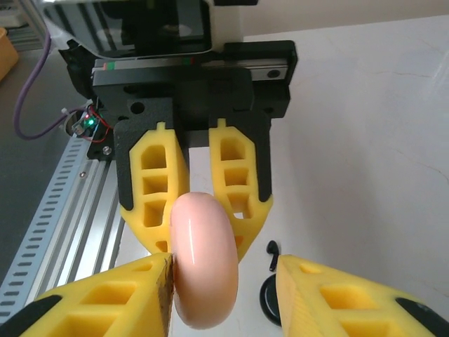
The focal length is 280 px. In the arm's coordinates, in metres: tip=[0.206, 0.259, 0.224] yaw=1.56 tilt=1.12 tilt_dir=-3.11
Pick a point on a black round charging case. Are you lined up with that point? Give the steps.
Black round charging case: at (268, 301)
Spot straight below the gripper: (227, 267)
Error right in the image ≈ 0.026 m
Error up in the image ≈ 0.030 m (measured in the arm's xy plane; from this camera angle, the point appears below the landing spot)
Image right, in the arm's axes = (cos(yaw), sin(yaw)) = (cos(1.56), sin(1.56)) = (0.011, 1.000)
Image up, in the arm's axes = (-sin(yaw), cos(yaw)) = (-1.000, 0.011)
Move = error right · image right + error up · image up = 0.026 · (0.011, 1.000) + 0.030 · (-1.000, 0.011) = (-0.030, 0.026) m
Target = tip + move = (0.206, 0.259) + (-0.030, 0.026) = (0.176, 0.285) m
Length of the move = √((-0.030)² + 0.026²) = 0.040 m
Lined up (within 0.02 m)? 0.040 ≥ 0.02, so no
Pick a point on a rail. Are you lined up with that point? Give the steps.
Rail: at (64, 232)
Spot straight below the gripper: (227, 267)
Error right in the image ≈ -0.231 m
Error up in the image ≈ 0.120 m
Image right, in the arm's axes = (cos(yaw), sin(yaw)) = (cos(1.56), sin(1.56)) = (0.011, 1.000)
Image up, in the arm's axes = (-sin(yaw), cos(yaw)) = (-1.000, 0.011)
Move = error right · image right + error up · image up = -0.231 · (0.011, 1.000) + 0.120 · (-1.000, 0.011) = (-0.123, -0.230) m
Target = tip + move = (0.206, 0.259) + (-0.123, -0.230) = (0.083, 0.029) m
Length of the move = √((-0.123)² + (-0.230)²) = 0.261 m
Lined up (within 0.02 m)? 0.261 ≥ 0.02, so no
